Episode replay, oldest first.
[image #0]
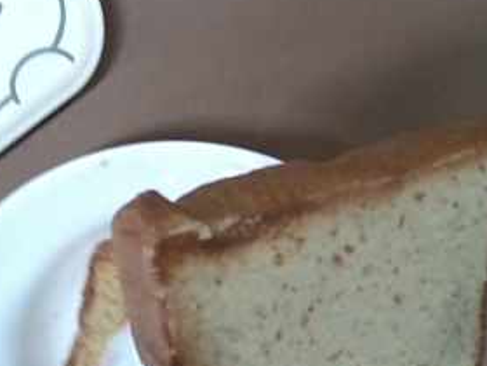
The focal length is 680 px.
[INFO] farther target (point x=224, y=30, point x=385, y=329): point x=224, y=30
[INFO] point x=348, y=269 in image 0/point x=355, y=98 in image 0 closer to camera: point x=348, y=269 in image 0
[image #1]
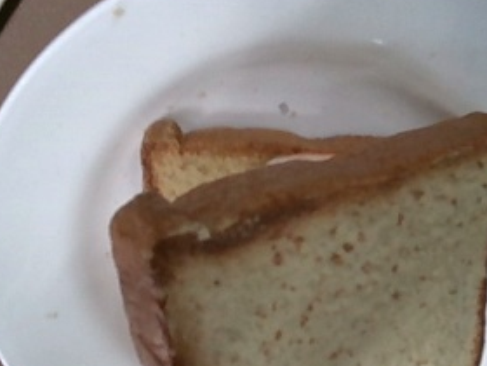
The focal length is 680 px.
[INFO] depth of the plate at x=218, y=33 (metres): 0.203
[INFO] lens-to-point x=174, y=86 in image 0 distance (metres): 0.296
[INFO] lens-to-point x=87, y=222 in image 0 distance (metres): 0.293
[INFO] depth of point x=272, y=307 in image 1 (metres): 0.141
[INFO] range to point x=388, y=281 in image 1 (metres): 0.163
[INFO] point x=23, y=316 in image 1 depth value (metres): 0.242
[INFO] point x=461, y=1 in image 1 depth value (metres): 0.193
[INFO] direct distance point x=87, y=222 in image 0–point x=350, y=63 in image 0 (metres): 0.133
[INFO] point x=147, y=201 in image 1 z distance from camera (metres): 0.135
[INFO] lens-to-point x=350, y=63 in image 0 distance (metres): 0.296
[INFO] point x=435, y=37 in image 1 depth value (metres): 0.202
